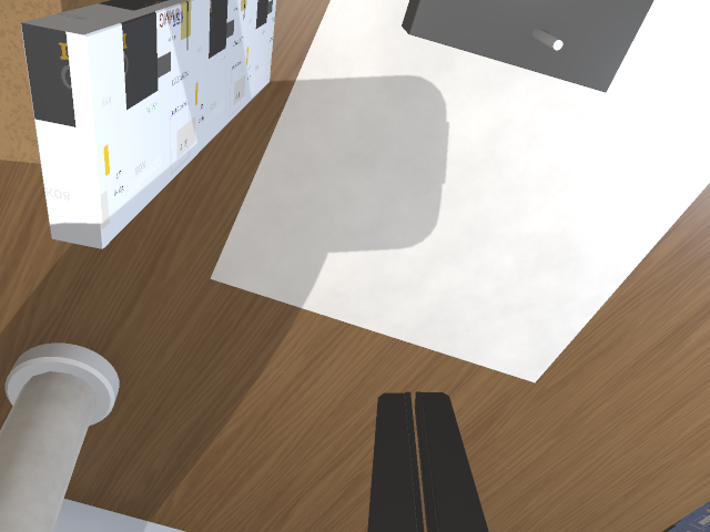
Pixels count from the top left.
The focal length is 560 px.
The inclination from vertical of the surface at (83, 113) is 77°.
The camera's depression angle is 56°.
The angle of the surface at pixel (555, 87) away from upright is 90°.
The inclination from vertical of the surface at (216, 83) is 13°.
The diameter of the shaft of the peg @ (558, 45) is 0.6 cm.
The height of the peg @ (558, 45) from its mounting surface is 3.4 cm.
